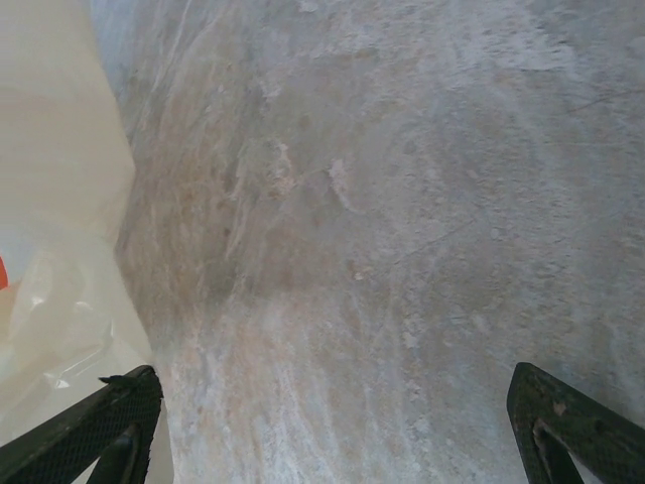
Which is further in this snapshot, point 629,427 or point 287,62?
point 287,62

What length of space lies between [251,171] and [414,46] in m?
0.10

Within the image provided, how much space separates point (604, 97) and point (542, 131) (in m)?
0.01

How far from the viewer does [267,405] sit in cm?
16.8

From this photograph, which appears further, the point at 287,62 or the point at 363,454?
the point at 287,62

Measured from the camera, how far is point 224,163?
217 mm

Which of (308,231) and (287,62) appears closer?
(308,231)

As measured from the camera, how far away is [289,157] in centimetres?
17.8

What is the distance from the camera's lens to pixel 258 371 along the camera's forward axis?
6.89 inches

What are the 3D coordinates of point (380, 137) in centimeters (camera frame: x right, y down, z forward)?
(2.0, -3.8, 14.3)

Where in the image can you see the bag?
[50,202]

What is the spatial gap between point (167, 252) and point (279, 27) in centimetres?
15.0

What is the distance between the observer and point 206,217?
224 mm

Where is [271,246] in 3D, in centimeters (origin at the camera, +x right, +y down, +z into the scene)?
(-2.5, 0.2, 17.9)

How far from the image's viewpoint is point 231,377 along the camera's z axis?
189 mm

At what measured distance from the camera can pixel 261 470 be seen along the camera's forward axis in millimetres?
166

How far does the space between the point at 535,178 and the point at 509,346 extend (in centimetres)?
4.5

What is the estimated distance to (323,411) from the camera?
5.76 inches
